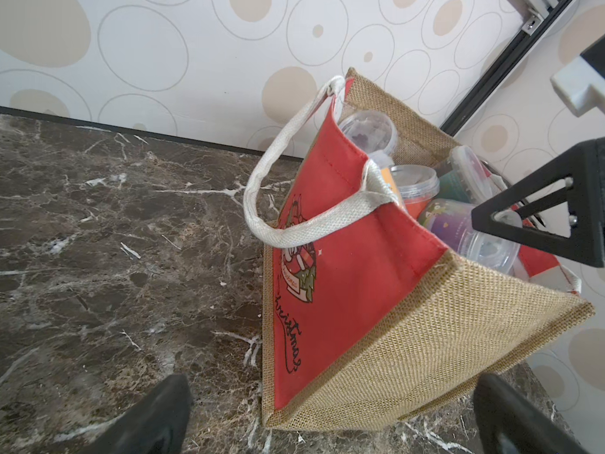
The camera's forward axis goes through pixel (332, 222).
Can you work out the 3D position of the white handle relative to the camera? Please use x right, y forward, z up and give the numbers in centimeters. Answer: (1.8, 19.0, 1.2)
